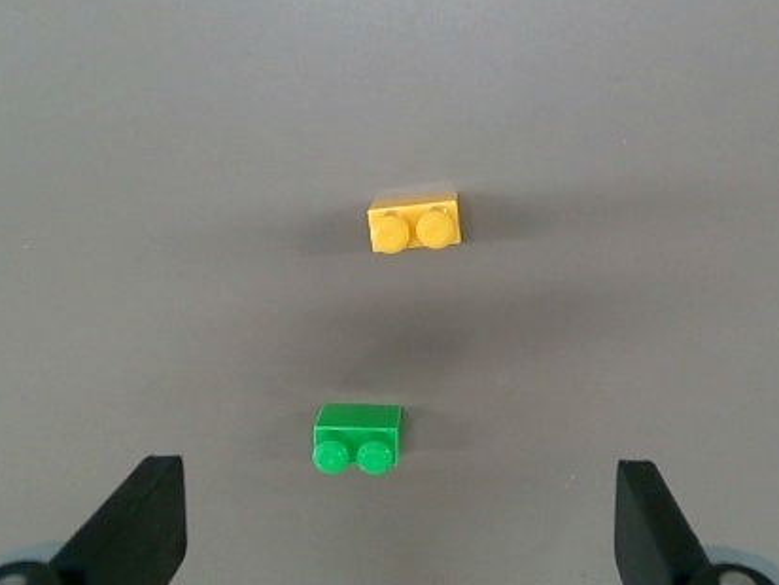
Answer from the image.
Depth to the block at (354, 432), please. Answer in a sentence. The depth is 54.5 centimetres.
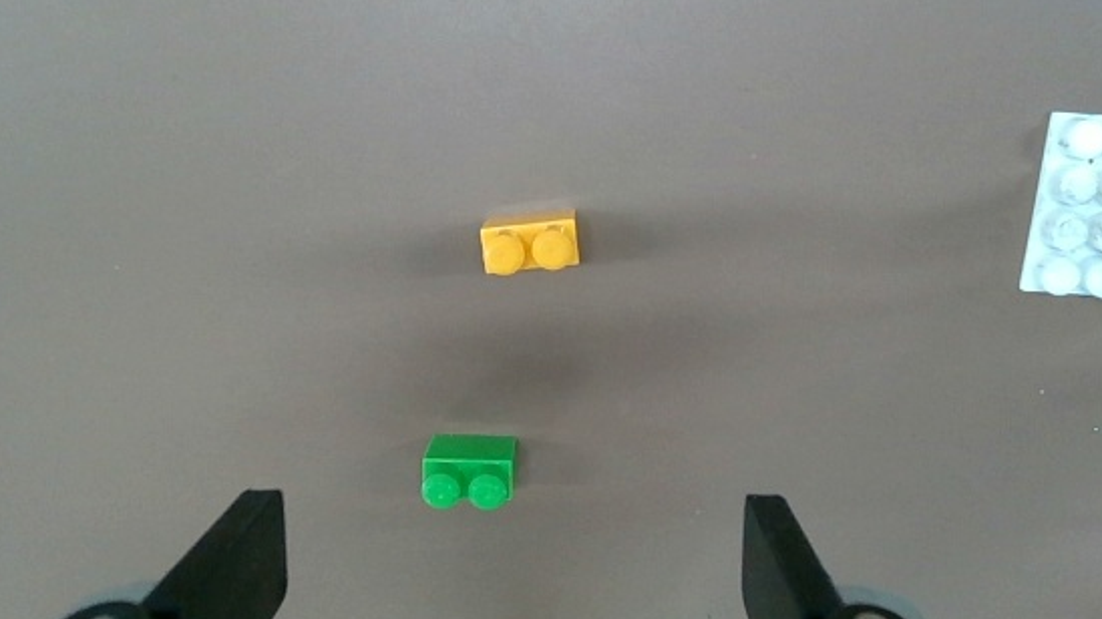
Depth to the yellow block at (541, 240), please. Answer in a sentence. The depth is 50.8 centimetres.
